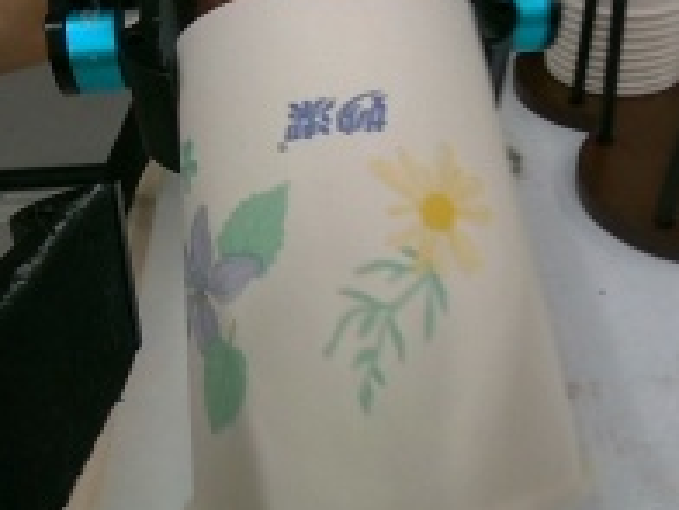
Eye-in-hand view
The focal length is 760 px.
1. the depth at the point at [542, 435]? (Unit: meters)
About 0.106 m.
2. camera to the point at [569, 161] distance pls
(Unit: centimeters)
Around 36.1 cm.
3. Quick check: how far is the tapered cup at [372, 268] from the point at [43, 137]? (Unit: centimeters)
They're about 204.1 cm apart.
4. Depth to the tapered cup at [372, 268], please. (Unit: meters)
Close to 0.104 m.
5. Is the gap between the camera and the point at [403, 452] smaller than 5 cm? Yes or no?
No
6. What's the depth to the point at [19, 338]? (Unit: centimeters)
Estimated at 7.5 cm.
